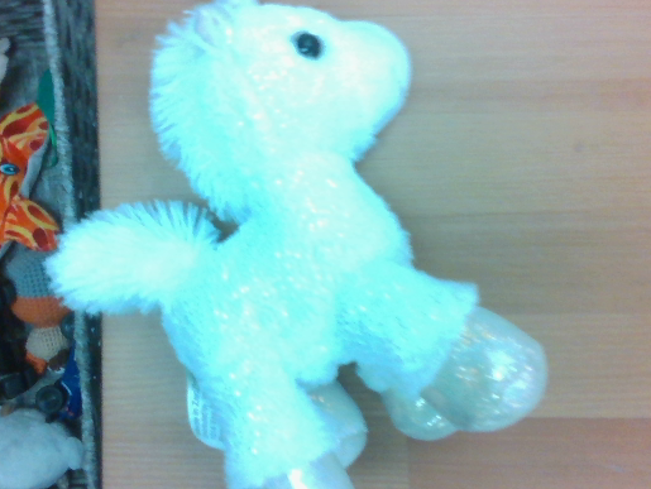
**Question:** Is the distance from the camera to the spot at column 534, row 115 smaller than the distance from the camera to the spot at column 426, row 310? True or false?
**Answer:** False

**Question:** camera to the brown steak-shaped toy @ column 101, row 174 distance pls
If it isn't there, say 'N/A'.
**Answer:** N/A

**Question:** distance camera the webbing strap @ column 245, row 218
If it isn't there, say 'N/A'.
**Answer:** N/A

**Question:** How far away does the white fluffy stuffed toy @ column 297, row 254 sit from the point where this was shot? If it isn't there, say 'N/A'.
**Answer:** Around 0.265 m

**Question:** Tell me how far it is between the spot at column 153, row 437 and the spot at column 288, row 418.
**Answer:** Around 0.096 m

